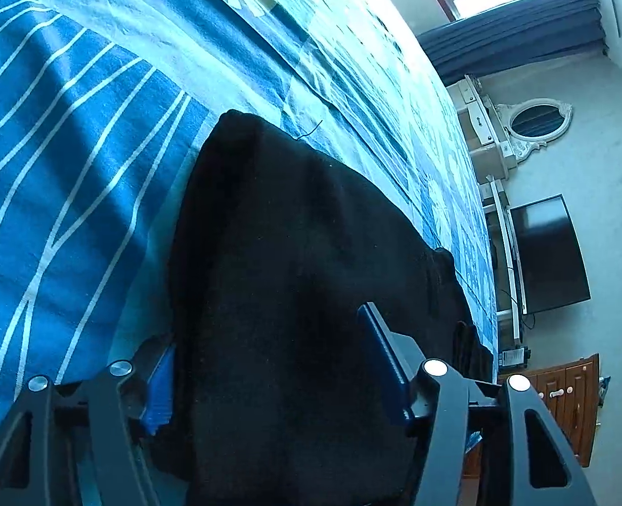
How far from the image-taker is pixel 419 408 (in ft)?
0.22

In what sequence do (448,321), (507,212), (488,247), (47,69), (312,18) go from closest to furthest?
1. (47,69)
2. (312,18)
3. (448,321)
4. (488,247)
5. (507,212)

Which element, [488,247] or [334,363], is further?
[488,247]

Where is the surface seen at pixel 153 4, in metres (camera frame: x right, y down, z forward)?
(-0.084, -0.136, 0.108)

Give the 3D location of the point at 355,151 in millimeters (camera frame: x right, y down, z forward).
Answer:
(39, -84, 243)

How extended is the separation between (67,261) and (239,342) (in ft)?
0.20

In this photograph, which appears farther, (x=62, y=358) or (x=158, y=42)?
(x=158, y=42)

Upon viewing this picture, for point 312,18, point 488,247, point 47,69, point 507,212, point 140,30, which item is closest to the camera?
point 47,69

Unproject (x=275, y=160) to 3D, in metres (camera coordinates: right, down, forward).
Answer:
(-0.013, -0.035, 0.112)

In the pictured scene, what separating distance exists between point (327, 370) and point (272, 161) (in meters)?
0.09

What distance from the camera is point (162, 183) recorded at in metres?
0.10

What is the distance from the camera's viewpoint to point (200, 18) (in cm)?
13.7

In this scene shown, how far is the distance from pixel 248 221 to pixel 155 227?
35 millimetres

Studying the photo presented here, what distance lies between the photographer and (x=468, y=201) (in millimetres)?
808

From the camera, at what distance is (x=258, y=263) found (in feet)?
0.34

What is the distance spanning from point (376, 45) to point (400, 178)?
12.38 inches

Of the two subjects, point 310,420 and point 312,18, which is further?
point 312,18

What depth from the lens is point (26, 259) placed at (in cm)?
6.1

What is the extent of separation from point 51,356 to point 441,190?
0.57m

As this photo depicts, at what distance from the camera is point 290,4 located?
0.762 feet

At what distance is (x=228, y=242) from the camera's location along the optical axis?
0.322ft

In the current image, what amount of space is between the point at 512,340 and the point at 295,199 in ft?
6.99

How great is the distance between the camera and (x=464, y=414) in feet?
0.20
